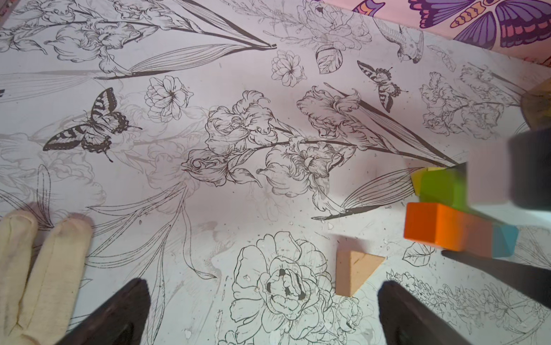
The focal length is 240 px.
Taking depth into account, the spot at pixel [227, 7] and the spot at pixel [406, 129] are 331 mm apart.
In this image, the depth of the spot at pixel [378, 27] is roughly 444 mm.
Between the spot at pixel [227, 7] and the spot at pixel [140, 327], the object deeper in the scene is the spot at pixel [227, 7].
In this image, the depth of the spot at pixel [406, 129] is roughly 372 mm.
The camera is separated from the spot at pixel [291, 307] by 245 mm.
